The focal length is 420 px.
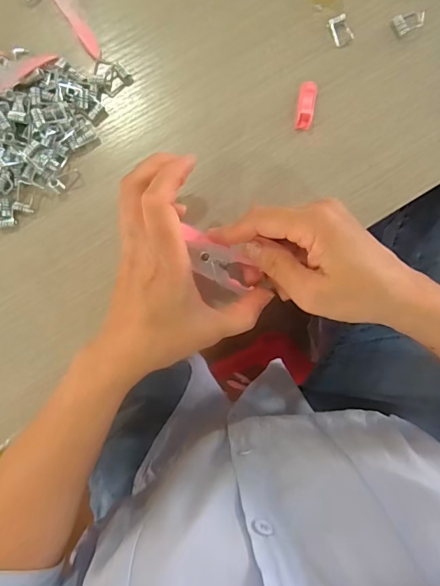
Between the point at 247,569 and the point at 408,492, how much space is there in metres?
0.10

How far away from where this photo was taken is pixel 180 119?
318 millimetres

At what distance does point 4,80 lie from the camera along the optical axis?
11.87 inches

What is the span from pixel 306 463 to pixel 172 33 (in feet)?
1.08

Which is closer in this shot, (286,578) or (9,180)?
(286,578)

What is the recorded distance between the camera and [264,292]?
0.28 meters

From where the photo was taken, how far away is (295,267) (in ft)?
0.83

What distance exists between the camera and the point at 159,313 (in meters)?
0.26

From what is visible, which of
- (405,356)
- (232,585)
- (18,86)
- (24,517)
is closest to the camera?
(232,585)

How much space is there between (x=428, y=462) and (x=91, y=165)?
0.986ft

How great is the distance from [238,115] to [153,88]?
0.07m

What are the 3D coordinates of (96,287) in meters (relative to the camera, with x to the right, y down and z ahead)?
(-0.093, -0.004, 0.318)

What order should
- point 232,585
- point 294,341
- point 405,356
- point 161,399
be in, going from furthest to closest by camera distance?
point 294,341 → point 161,399 → point 405,356 → point 232,585

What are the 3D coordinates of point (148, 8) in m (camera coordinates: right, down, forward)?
(-0.056, -0.223, 0.321)

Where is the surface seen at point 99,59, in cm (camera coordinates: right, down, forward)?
(-9.2, -18.0, 31.6)

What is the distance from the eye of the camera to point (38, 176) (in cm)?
31.0

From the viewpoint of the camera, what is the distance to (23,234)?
315mm

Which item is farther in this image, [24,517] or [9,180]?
[9,180]

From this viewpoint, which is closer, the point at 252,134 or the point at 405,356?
the point at 252,134

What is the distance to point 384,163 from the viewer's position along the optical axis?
0.32m

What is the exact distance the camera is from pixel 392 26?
31.7 cm

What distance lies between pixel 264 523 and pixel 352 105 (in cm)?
29.8

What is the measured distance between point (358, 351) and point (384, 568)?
0.22 metres
